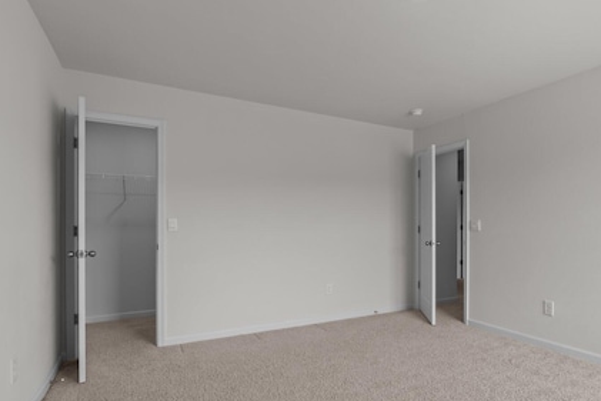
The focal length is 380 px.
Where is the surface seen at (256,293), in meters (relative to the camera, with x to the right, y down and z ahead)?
(-0.44, 0.99, 4.08)

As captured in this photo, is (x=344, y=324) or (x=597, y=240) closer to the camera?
(x=597, y=240)

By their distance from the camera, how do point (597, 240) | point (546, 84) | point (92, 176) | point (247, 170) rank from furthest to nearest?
point (92, 176), point (247, 170), point (546, 84), point (597, 240)

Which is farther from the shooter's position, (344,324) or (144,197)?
(144,197)

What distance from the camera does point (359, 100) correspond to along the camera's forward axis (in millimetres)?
3997

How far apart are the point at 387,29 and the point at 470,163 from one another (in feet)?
6.94

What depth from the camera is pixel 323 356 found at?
3.20 metres

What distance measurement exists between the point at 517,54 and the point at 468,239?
2.00m

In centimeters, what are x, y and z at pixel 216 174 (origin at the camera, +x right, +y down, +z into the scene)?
(-81, -24, 400)

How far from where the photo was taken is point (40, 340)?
267cm

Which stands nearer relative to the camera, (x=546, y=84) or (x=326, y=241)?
(x=546, y=84)

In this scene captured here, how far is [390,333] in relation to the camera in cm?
379

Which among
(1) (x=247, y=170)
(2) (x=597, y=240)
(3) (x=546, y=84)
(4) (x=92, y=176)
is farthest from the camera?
(4) (x=92, y=176)

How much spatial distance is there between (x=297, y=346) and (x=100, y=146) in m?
3.39

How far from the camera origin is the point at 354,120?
4714 mm

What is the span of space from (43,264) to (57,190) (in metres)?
0.74

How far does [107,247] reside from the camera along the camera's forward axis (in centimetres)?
498

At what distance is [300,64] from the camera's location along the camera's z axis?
10.6 feet

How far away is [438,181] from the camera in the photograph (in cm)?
559

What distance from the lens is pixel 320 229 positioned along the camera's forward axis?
4439mm

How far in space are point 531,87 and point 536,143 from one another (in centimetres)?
51

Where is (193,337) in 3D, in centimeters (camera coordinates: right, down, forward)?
(-101, 134, 376)

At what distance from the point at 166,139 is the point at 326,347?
2.45 meters
